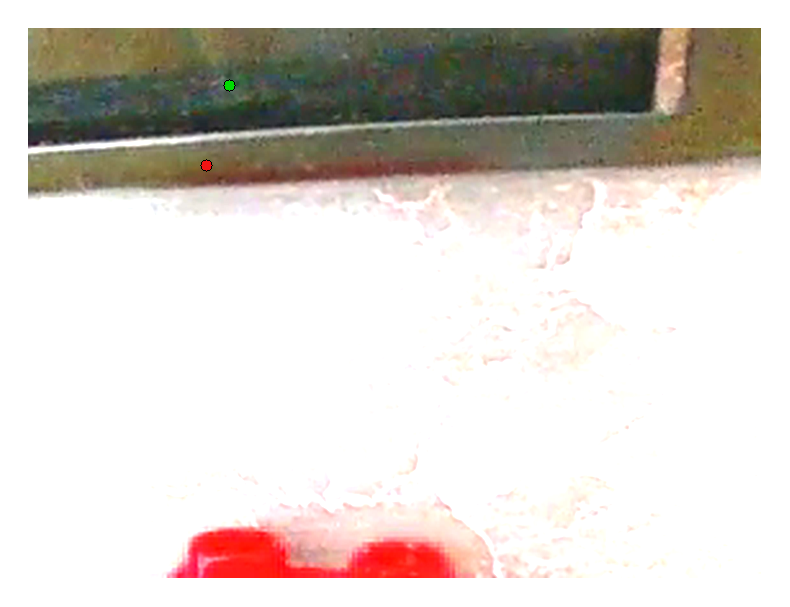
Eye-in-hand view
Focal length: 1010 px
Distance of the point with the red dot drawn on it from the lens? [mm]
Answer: 70 millimetres
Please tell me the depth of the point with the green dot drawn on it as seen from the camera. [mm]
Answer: 65 millimetres
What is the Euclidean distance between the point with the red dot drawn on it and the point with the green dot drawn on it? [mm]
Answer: 7 millimetres
